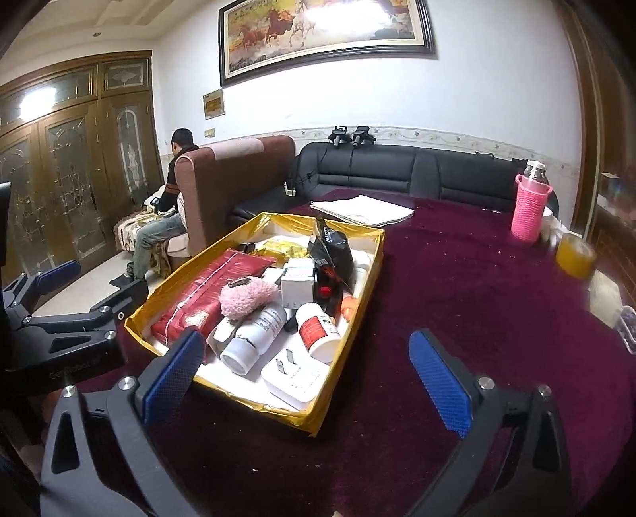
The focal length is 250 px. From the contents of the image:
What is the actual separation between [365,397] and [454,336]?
117 millimetres

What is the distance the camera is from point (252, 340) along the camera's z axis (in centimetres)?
18.1

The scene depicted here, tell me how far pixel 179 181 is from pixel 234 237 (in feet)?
3.48

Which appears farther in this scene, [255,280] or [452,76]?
[452,76]

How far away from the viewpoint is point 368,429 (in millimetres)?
144

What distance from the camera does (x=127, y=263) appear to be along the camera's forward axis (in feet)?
6.50

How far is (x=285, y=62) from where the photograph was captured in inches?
56.72

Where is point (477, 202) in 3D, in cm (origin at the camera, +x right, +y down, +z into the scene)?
(99.7, -34.5, 114.2)

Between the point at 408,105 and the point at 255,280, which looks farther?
the point at 408,105

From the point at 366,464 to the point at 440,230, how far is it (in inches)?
17.08

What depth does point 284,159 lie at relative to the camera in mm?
1661

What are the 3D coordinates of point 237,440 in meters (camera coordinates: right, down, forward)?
(-0.051, 0.132, 0.141)

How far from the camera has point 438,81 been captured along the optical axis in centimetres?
109.6

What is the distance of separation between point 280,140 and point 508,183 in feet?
5.16

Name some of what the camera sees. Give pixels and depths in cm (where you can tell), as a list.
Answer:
- red packet (207, 290): 23.8 cm
- white plug adapter (294, 376): 16.3 cm
- white box (298, 284): 22.9 cm
- black bag (332, 251): 24.9 cm
- pink-sleeved bottle (531, 207)
- gold-rimmed tray (350, 330)

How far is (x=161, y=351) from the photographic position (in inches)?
7.76

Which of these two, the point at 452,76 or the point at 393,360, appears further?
the point at 452,76

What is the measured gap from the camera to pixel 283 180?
67.26 inches
